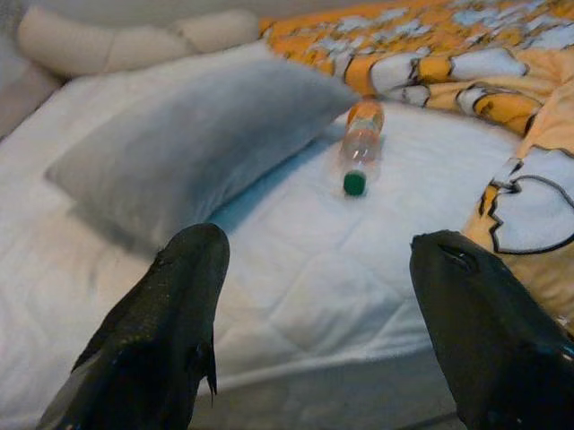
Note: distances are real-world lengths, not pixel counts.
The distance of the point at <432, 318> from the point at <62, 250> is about 48.7 centimeters.
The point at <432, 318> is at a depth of 9.1 centimeters.
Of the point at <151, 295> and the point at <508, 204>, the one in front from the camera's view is the point at <151, 295>.
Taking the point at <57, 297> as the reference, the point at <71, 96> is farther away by 59.5 centimeters.
